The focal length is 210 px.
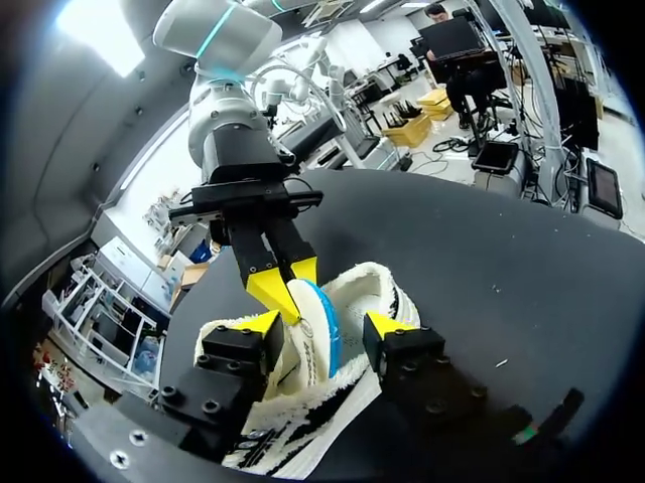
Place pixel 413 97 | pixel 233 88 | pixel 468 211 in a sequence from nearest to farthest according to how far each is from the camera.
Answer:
1. pixel 468 211
2. pixel 233 88
3. pixel 413 97

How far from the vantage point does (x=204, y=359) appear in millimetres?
63

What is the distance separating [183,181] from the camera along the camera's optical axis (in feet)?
11.883

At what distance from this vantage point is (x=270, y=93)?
1.083 m

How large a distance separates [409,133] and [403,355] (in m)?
2.175

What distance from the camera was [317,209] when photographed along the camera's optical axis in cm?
37.1

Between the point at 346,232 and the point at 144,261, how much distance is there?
469.7 centimetres

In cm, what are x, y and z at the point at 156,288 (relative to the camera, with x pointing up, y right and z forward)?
(-97.8, -315.6, 300.3)

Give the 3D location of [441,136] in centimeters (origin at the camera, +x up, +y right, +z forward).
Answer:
(99.5, 116.3, 171.5)

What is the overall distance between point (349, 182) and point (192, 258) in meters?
4.179

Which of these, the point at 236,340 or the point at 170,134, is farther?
the point at 170,134

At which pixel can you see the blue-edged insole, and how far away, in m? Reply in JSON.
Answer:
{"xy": [313, 320], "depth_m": 0.113}

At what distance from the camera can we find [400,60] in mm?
4127

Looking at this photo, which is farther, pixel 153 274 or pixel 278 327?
pixel 153 274

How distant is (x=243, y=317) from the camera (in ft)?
0.938

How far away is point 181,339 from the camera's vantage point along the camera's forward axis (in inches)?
14.94

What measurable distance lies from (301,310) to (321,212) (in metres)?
0.247

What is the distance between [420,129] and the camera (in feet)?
6.008
